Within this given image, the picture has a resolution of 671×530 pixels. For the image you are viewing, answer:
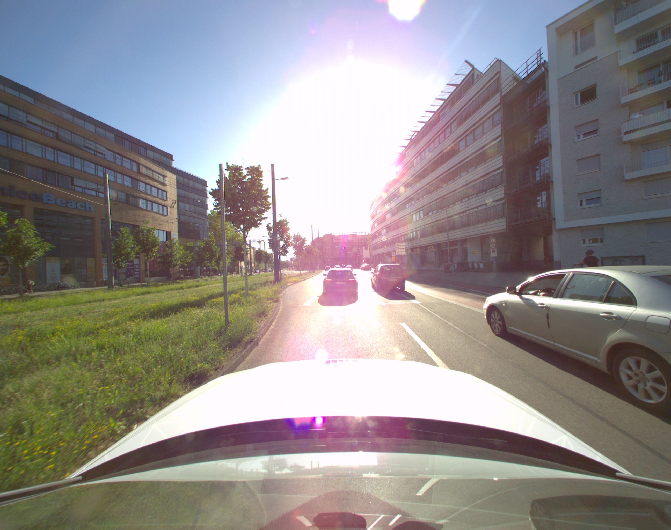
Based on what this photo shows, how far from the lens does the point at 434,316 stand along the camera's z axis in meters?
7.40

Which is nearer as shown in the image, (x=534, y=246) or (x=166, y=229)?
(x=534, y=246)

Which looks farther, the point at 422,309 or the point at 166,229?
the point at 166,229

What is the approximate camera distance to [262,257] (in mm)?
56613

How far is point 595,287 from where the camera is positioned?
130 inches

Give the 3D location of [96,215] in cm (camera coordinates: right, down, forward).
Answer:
(-3724, -721, 3842)

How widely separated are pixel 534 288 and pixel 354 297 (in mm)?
8521

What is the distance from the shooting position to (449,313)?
7.65 metres

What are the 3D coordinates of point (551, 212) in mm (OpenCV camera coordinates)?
(19312, -4591, 22952)

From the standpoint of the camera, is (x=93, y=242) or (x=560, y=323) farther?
(x=93, y=242)

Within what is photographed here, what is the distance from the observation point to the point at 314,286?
19238mm

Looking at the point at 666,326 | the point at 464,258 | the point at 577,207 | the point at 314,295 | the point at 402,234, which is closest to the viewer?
the point at 666,326

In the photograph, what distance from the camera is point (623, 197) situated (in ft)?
61.8

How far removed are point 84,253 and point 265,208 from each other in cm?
4269

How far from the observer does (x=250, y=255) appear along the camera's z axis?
5201cm

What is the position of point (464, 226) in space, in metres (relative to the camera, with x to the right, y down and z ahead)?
(16.13, -4.80, 32.56)

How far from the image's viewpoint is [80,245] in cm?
3645

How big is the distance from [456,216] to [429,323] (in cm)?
3179

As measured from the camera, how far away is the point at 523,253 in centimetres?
3203

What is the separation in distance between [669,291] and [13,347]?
33.6 feet

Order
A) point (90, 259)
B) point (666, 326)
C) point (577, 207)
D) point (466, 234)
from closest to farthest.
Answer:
1. point (666, 326)
2. point (577, 207)
3. point (466, 234)
4. point (90, 259)

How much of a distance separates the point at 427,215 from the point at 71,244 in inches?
2090

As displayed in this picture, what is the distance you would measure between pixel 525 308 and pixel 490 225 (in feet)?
91.0
